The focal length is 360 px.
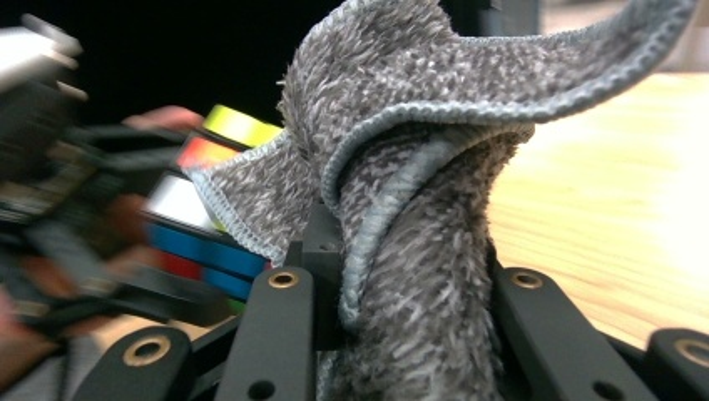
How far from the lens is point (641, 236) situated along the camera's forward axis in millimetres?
265

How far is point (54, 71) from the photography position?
13.9 cm

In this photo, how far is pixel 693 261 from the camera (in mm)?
238

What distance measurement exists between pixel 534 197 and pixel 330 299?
304mm

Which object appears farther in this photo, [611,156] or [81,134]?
[611,156]

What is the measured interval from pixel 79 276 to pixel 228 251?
56 millimetres

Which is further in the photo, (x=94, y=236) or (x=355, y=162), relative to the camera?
(x=94, y=236)

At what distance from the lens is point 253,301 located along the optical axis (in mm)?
66

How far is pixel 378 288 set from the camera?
71 millimetres

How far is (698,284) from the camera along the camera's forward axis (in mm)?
225

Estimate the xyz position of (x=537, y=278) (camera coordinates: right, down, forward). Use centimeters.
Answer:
(3.8, 1.6, 7.4)

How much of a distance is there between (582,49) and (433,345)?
5.9 cm

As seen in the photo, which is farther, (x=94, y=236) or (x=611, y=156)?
(x=611, y=156)

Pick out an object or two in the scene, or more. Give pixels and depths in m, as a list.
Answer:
- bunched grey cloth (418, 201): 0.073 m

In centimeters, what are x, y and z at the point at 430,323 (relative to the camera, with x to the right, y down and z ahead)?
(1.4, 2.2, 6.5)

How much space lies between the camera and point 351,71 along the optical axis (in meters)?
0.084

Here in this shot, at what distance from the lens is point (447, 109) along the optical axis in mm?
67

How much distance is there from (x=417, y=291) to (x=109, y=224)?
0.164 metres
